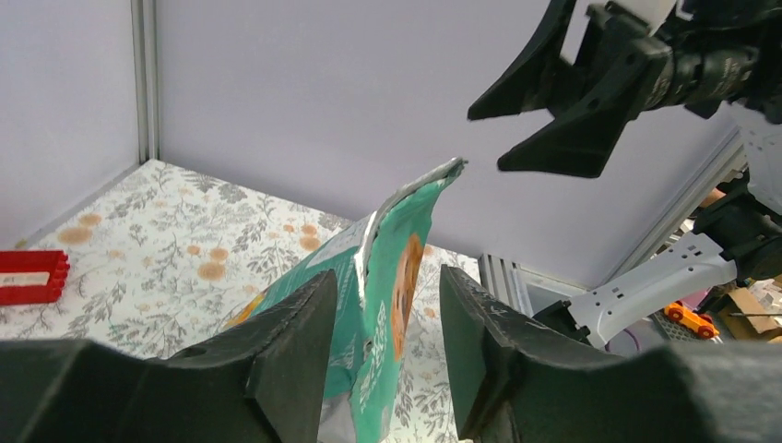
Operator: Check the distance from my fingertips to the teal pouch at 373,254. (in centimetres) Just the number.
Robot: 6.6
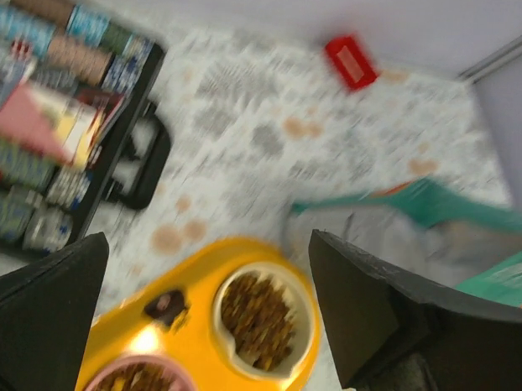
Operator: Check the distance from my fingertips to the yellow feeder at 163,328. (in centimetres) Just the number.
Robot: 27.1
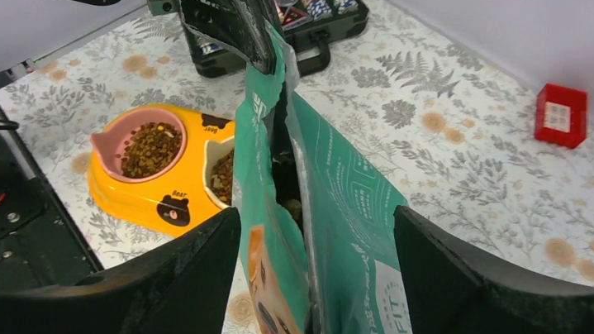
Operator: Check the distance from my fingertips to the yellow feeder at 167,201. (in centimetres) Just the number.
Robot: 39.8
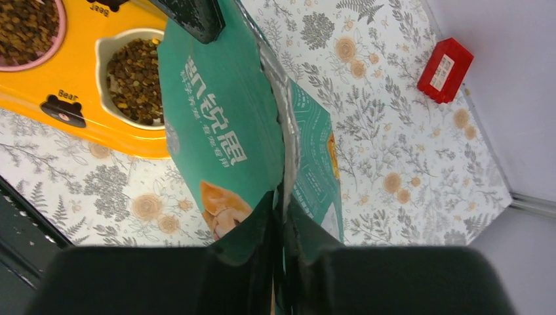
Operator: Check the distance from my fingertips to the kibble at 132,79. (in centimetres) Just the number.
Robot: 30.5
